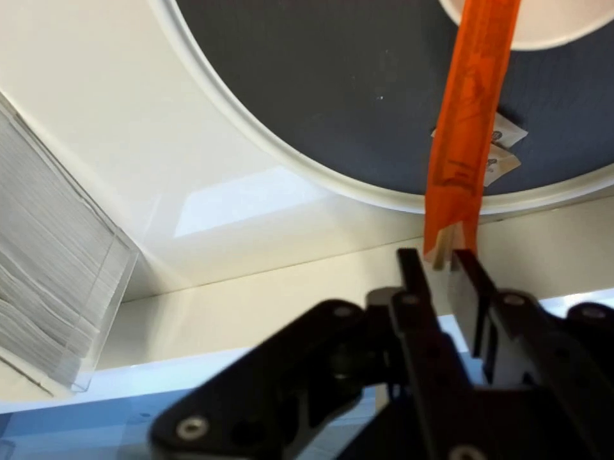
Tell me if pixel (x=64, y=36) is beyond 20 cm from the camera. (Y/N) Y
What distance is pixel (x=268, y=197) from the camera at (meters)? That's 0.496 m.
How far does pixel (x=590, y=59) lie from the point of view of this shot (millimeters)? The depth is 314 mm.
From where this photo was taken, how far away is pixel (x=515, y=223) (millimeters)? It's 473 mm away.
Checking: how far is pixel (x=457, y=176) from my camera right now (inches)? About 6.8 in.
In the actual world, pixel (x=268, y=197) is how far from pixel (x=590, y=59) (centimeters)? Estimated: 31.2 cm.
